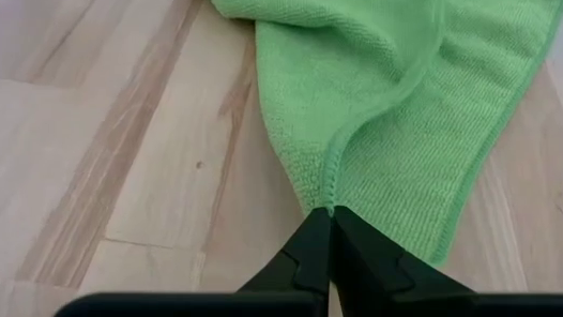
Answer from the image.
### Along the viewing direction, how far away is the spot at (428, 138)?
0.183m

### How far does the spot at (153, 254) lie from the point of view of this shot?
0.151m

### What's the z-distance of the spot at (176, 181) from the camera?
0.169m

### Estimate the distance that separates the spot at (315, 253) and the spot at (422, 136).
0.133m

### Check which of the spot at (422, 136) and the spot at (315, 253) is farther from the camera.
the spot at (422, 136)

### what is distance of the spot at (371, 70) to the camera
0.204m

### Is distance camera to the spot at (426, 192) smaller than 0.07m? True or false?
false

